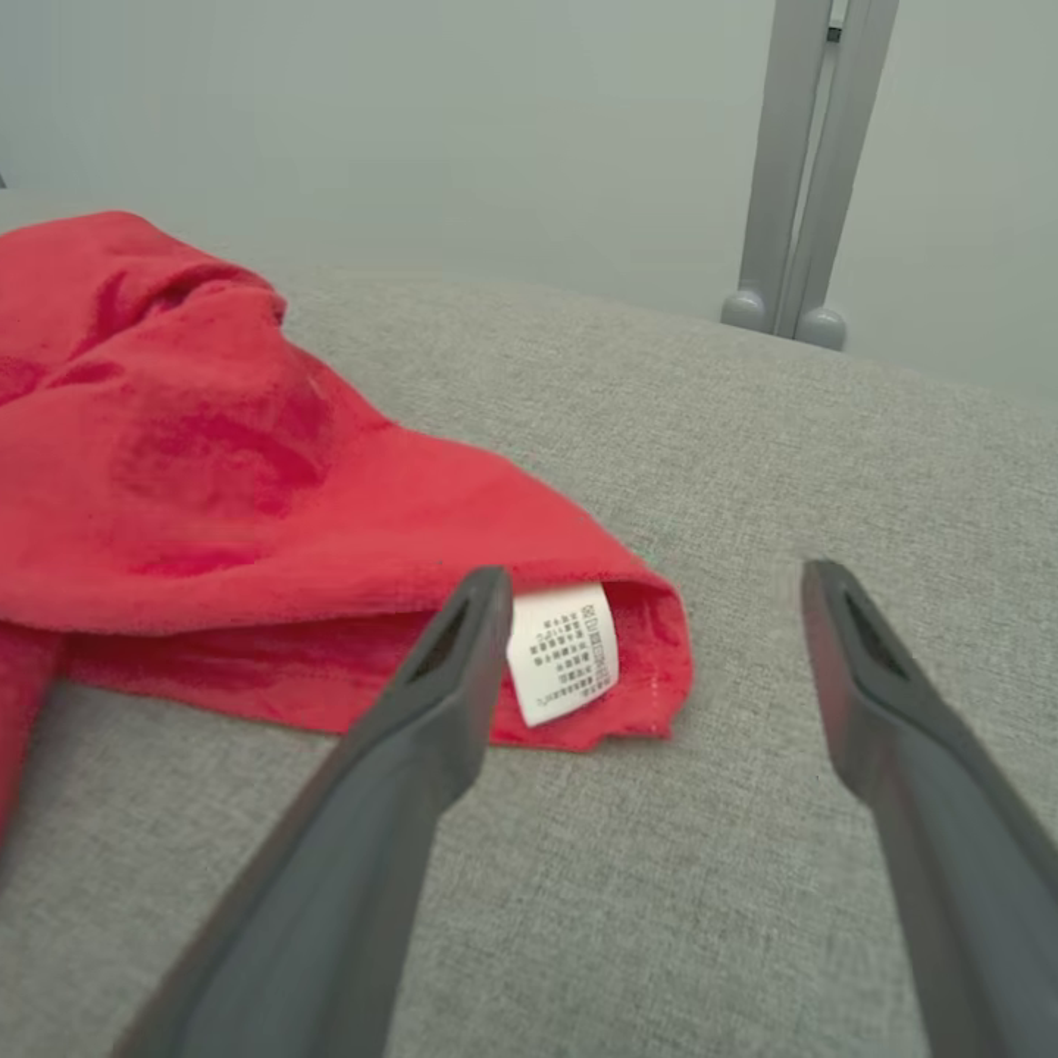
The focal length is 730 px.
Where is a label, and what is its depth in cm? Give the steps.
Position in the image: (562, 648)
Opposite edges: (548, 591), (577, 708)
Size in pixels = sqrt((577 - 548)^2 + (708 - 591)^2) = 121 px
Real size ≈ 2.8 cm
Distance = focal length * real size / size in pixels = 730 * 2.8 / 121 = 16.9 cm
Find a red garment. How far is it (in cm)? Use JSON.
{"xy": [78, 490], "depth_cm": 16.7}
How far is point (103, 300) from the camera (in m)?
0.206
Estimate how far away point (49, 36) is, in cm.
70.9
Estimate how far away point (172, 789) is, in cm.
16.2
